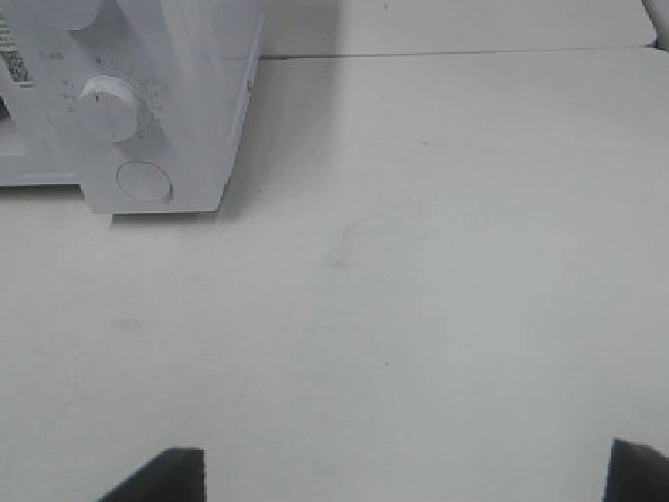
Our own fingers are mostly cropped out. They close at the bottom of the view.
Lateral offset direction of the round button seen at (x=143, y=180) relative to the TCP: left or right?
Left
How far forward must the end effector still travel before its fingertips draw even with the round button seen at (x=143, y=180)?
Roughly 400 millimetres
